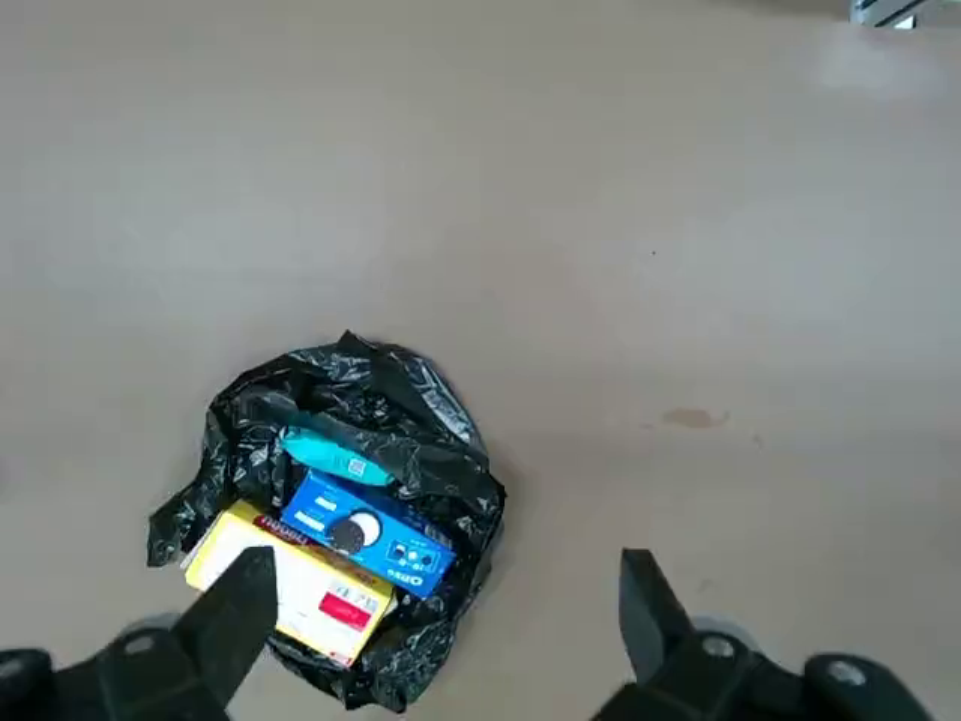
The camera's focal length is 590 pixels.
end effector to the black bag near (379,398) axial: 0.396 m.
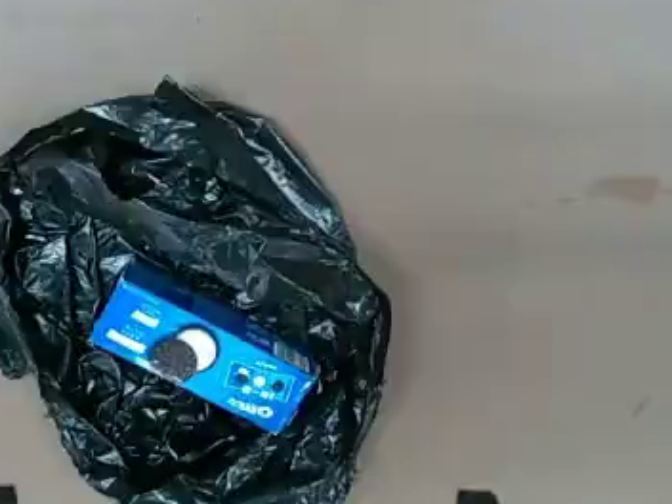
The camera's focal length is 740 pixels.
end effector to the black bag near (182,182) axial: 0.376 m.
